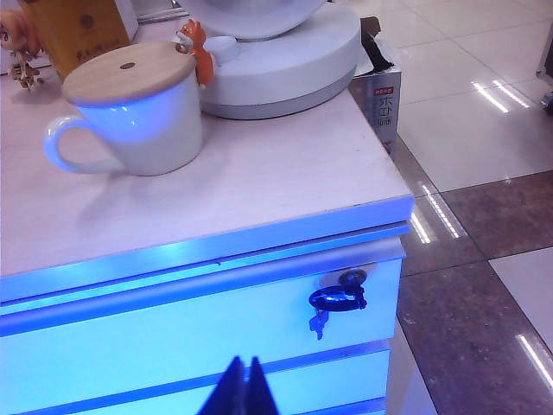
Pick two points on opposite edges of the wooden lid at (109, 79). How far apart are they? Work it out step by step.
True span ≈ 9.8 cm
Edges: (63, 93), (190, 55)
Span in the image = √((190 − 63)² + (93 − 55)²) = 133 px
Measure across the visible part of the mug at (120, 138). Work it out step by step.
True span ≈ 11.8 cm
Edges: (48, 158), (200, 116)
Span in the image = √((200 − 48)² + (158 − 116)²) = 158 px
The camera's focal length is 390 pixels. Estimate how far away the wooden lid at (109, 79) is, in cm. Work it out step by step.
Depth = focal length × true span ÷ span in the image = 390 × 9.8 ÷ 133 = 28.7 cm
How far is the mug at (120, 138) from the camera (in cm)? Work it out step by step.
Depth = focal length × true span ÷ span in the image = 390 × 11.8 ÷ 158 = 29.1 cm
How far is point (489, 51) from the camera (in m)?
2.131
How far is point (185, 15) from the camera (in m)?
0.667
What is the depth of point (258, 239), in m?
0.285
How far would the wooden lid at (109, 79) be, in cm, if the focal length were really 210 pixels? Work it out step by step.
Depth = focal length × true span ÷ span in the image = 210 × 9.8 ÷ 133 = 15.5 cm
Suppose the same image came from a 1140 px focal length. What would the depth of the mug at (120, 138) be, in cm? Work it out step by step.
Depth = focal length × true span ÷ span in the image = 1140 × 11.8 ÷ 158 = 85.1 cm
